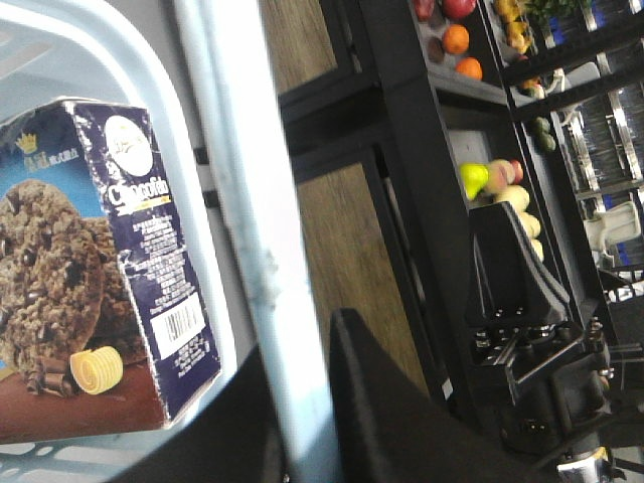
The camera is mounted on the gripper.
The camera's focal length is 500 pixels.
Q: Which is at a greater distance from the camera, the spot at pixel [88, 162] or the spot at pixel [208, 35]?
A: The spot at pixel [88, 162].
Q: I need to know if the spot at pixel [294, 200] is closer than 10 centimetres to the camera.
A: Yes.
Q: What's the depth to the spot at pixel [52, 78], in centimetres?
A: 19.9 centimetres.
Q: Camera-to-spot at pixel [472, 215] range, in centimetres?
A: 31.0 centimetres.
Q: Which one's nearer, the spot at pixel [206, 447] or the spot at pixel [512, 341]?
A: The spot at pixel [206, 447].
